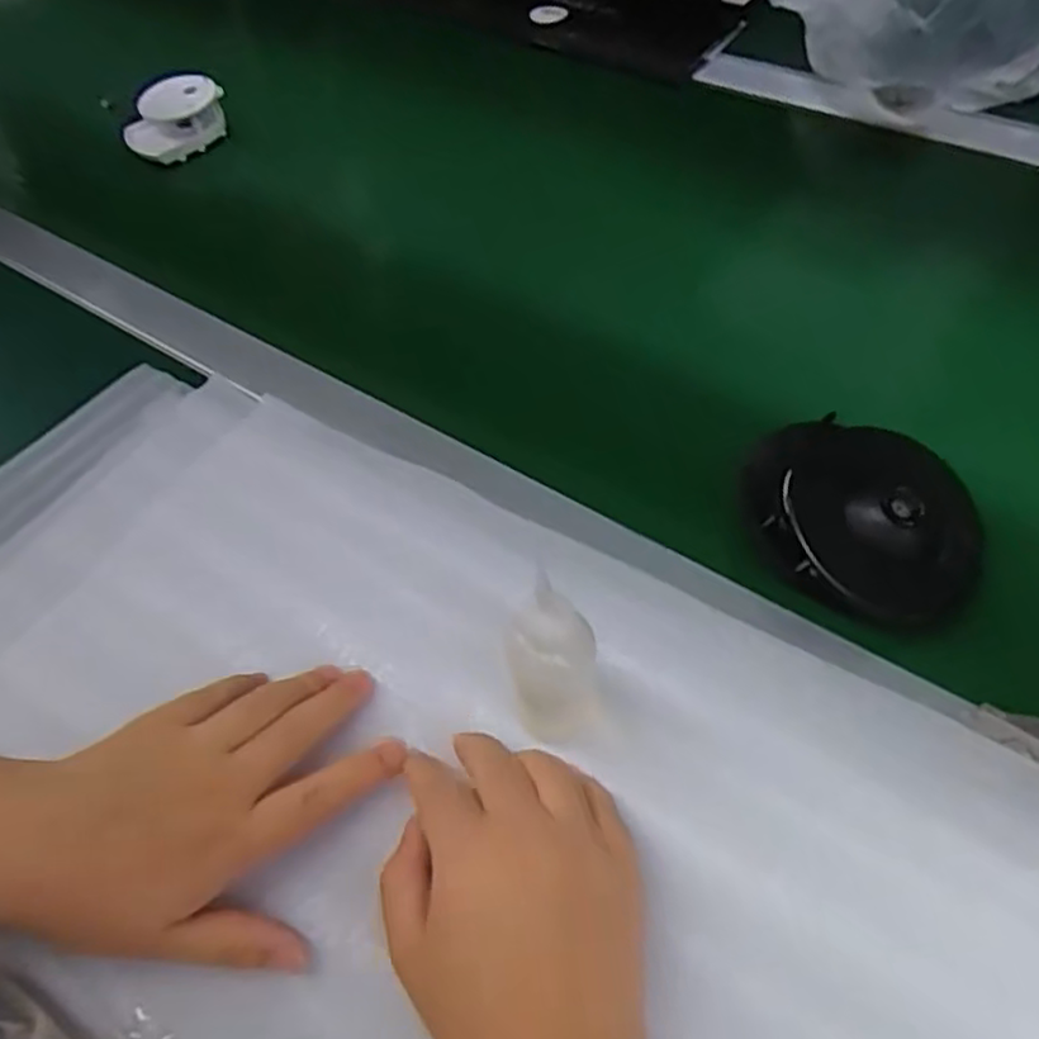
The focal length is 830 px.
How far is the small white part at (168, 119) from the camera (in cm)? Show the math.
Opposite edges: (123, 127), (227, 127)
Physical size ≈ 8.7 cm
Size in pixels = 227 - 123 = 104 px
Depth = focal length · physical size / size in pixels = 830 · 8.7 / 104 = 69.4 cm
